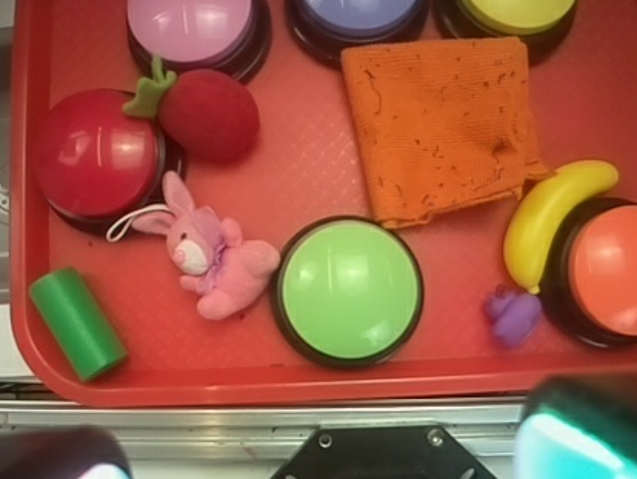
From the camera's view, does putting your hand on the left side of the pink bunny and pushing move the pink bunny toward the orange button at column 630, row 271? Yes.
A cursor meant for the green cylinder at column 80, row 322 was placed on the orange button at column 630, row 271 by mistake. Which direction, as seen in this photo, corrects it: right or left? Left.
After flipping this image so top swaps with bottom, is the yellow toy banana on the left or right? Right.
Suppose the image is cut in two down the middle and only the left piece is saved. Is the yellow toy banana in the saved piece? No.
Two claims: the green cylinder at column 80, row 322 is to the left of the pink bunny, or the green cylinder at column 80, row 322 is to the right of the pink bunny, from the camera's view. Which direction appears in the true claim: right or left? Left.
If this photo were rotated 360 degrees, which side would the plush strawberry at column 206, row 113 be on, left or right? Left.
